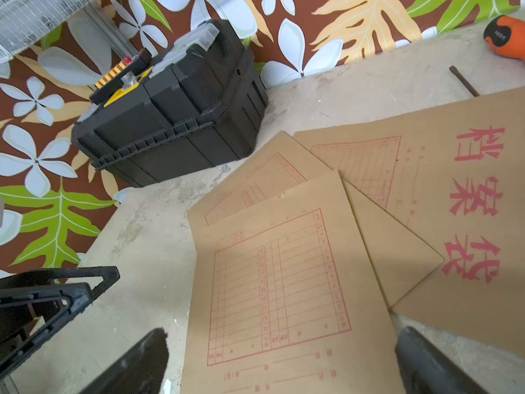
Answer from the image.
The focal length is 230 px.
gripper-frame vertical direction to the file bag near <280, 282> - down
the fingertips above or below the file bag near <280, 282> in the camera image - below
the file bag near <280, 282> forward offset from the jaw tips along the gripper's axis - 148 millimetres
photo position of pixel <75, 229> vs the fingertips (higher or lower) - higher
